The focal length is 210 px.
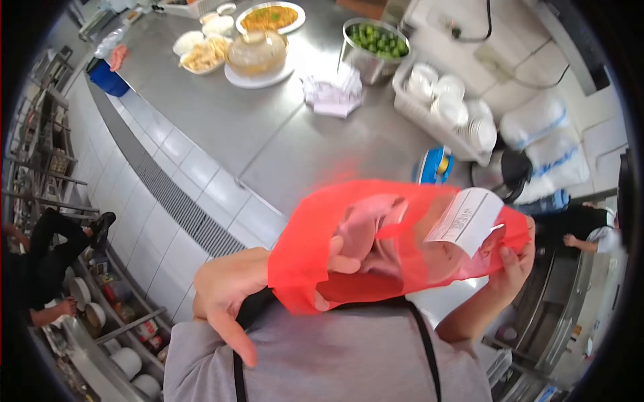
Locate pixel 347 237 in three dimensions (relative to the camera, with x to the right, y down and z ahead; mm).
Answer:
(46, 57, 314)

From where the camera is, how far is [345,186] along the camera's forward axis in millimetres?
305

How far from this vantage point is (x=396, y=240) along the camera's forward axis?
0.245m

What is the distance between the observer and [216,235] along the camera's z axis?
3.814 feet

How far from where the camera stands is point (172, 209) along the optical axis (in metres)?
1.154

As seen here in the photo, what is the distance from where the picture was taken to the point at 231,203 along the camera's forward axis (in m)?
1.211

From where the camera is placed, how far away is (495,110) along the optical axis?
14.87 inches

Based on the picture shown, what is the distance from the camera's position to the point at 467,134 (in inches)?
14.59

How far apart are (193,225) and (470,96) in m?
1.521

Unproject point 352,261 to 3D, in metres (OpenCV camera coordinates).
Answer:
(0.027, 0.047, 0.153)

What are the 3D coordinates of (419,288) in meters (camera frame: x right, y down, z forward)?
(0.119, 0.103, 0.205)

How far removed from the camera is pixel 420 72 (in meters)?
0.409

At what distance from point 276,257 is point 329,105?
0.389 m

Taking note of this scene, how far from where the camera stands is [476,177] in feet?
1.422

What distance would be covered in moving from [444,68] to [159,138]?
1725 millimetres
